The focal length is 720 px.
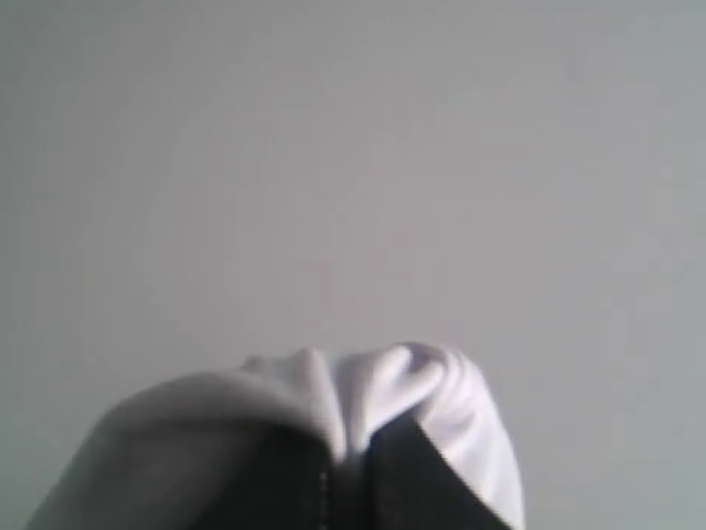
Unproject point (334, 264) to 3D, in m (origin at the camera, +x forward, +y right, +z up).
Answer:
(0.470, -0.012, 0.001)

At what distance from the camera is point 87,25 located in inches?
18.12

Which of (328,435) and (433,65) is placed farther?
(433,65)

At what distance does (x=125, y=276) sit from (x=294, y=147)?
0.444 ft

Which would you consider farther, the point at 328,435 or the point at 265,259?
the point at 265,259

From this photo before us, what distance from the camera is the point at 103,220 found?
459mm

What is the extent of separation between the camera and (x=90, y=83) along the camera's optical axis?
1.511ft

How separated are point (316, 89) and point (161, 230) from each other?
0.137 meters

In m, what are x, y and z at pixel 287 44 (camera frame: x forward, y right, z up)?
(0.470, -0.043, 0.145)

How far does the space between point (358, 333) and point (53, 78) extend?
0.255 meters

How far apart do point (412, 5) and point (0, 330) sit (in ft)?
1.102

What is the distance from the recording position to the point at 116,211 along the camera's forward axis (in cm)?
46.0

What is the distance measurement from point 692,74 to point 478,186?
0.168 m

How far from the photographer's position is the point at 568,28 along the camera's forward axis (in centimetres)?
48.9

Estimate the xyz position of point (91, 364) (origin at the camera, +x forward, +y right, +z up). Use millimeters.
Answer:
(454, -162, -61)

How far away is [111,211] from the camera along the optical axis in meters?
0.460

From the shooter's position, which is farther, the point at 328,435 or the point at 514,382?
the point at 514,382

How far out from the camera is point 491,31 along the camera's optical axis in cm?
48.3

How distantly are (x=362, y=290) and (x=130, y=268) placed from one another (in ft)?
0.488

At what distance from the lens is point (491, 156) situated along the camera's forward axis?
0.482m

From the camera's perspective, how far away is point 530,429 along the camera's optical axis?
0.473 metres
